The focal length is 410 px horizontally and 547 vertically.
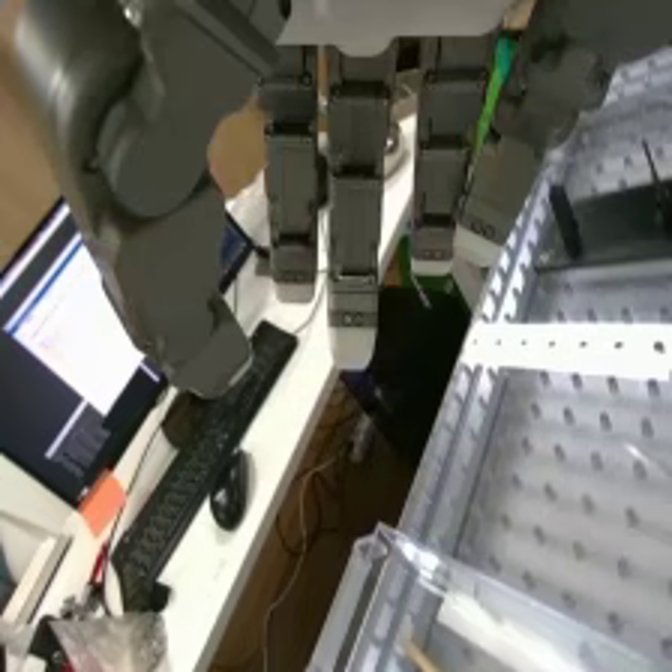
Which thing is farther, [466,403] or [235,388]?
[235,388]

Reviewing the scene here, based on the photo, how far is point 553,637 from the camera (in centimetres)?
23.8

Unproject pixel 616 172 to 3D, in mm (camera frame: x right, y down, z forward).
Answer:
(281, -125, 415)

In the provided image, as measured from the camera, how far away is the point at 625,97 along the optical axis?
0.463m

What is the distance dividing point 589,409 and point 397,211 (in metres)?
0.543

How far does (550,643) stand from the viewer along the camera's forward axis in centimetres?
24.8

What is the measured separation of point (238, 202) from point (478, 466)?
2.738 ft

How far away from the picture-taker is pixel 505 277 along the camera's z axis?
0.443m

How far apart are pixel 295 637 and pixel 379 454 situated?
0.544m

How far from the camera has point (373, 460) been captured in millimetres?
1537

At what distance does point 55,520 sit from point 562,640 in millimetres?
1483

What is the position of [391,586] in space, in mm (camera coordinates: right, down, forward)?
(42, 156, 336)

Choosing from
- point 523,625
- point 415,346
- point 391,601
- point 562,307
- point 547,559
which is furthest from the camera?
point 415,346

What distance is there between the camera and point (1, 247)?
208.6 centimetres

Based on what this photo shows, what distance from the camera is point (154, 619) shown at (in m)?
0.613

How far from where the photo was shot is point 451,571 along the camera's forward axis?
0.260 meters

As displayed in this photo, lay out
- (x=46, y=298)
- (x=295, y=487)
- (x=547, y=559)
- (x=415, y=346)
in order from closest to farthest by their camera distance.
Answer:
(x=547, y=559)
(x=46, y=298)
(x=415, y=346)
(x=295, y=487)

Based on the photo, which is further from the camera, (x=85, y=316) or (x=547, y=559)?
(x=85, y=316)

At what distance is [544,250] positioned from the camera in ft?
1.355

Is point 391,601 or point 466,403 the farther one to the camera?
point 466,403

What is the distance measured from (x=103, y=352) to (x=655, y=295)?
2.898 ft

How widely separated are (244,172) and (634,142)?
8.195ft

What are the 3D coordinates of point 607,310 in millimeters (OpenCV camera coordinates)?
(225, -15, 343)
